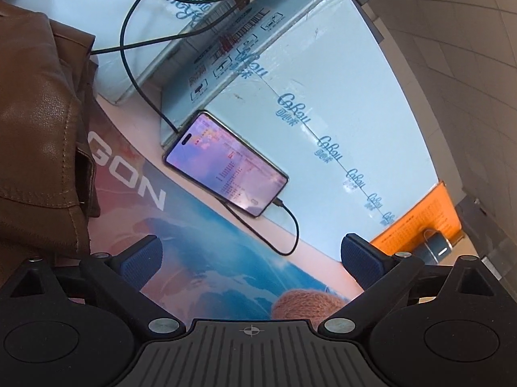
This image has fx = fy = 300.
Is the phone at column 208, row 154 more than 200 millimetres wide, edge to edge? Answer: no
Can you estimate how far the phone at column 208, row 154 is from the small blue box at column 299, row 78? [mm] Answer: Approximately 134 millimetres.
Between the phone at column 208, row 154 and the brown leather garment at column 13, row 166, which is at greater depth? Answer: The more distant is the phone.
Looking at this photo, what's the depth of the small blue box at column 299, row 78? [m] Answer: Its depth is about 0.324 metres.
